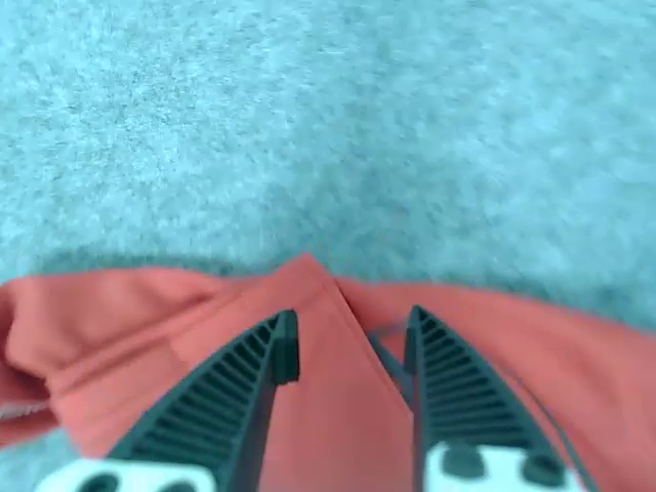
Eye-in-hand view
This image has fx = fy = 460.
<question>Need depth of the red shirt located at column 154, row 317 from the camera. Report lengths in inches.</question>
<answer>about 7.1 in</answer>
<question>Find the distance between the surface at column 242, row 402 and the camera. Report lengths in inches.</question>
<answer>about 3.7 in</answer>
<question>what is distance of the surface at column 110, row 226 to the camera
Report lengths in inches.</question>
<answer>about 8.0 in</answer>
